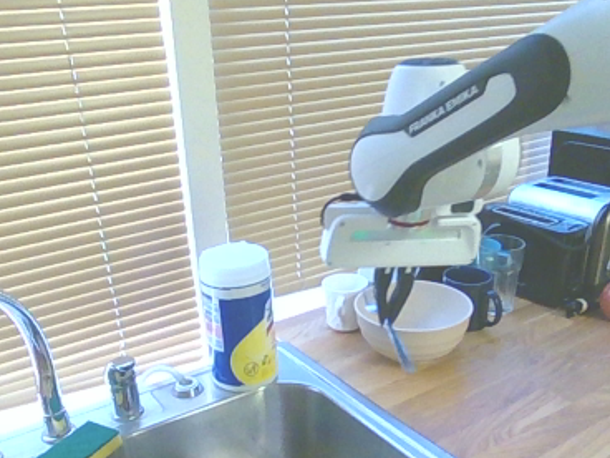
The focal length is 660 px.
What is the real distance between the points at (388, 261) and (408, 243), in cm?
3.4
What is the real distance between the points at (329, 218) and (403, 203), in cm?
18.6
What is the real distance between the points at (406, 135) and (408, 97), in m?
0.13
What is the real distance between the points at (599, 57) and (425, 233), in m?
0.37
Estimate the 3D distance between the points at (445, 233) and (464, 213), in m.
0.04
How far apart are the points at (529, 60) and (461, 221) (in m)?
0.33
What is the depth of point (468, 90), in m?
0.52
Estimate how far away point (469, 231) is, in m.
0.81
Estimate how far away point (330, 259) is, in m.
0.82
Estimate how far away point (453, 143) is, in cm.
54.7
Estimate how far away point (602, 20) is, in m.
0.45
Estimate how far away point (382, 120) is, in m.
0.62
